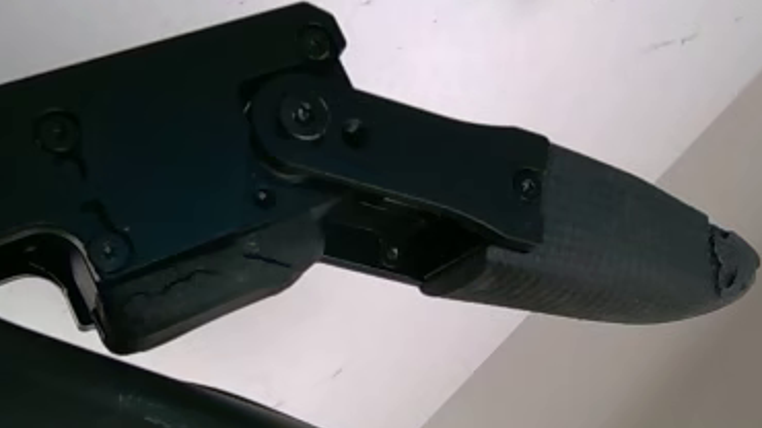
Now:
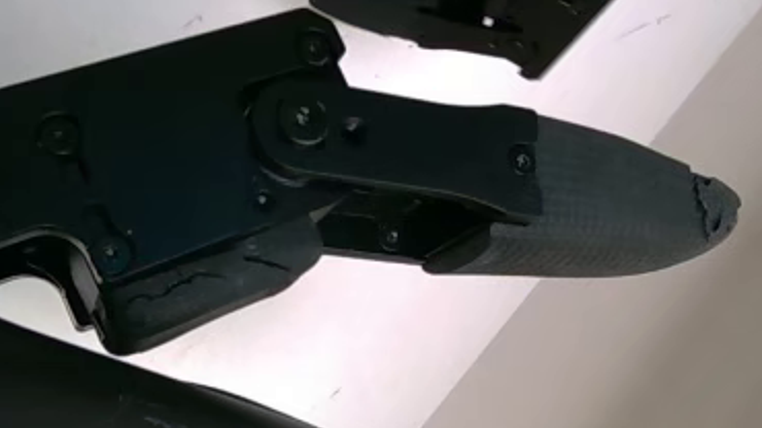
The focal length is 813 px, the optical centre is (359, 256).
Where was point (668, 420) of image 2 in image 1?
out of view
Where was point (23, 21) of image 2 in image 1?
out of view
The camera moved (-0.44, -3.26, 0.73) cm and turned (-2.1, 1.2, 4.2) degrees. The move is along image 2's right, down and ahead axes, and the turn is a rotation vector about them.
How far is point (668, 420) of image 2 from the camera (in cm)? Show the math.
Match in image 1: out of view, so can't triangulate
Depth by eye ≈ 87.1 cm
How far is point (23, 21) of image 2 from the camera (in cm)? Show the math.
Match in image 1: out of view, so can't triangulate
Depth by eye ≈ 22.6 cm
